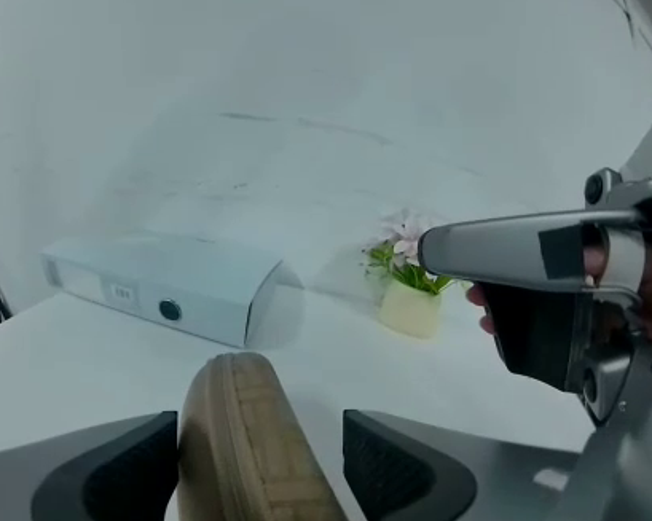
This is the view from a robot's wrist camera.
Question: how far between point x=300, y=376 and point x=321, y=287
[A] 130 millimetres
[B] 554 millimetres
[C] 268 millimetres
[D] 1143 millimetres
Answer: C

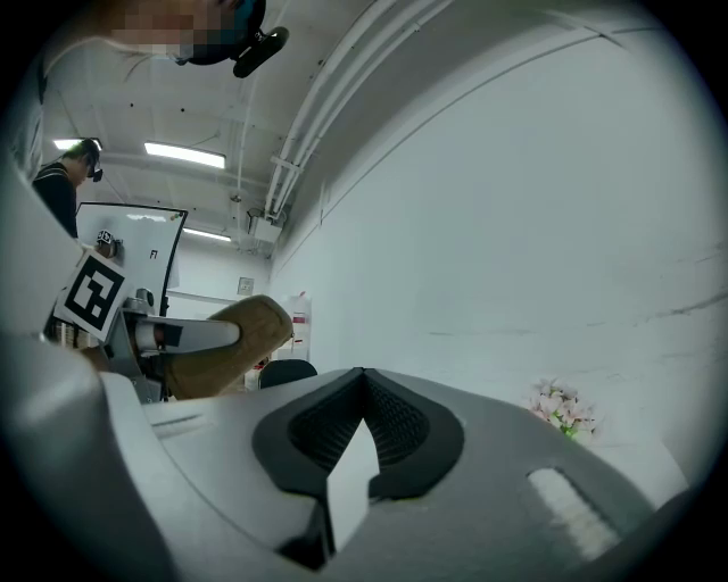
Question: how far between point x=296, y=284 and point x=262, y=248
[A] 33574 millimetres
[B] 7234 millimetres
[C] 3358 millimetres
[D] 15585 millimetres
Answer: C

